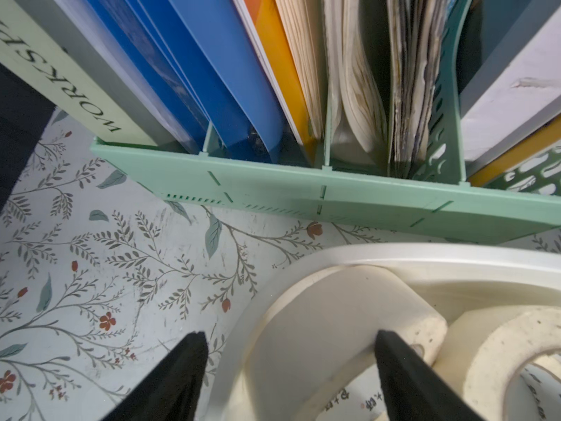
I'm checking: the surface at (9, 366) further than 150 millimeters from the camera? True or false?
True
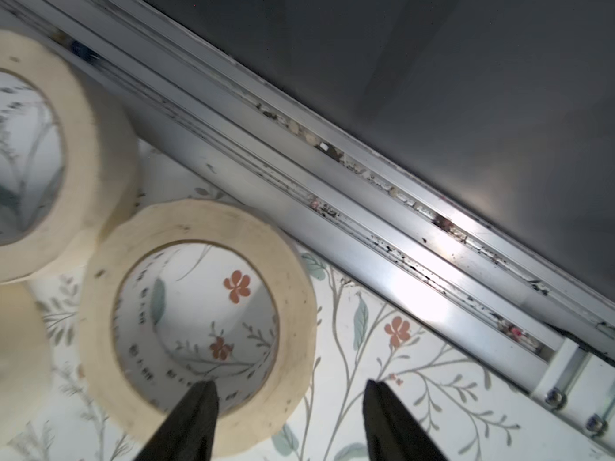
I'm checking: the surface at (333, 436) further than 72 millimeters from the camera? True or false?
True
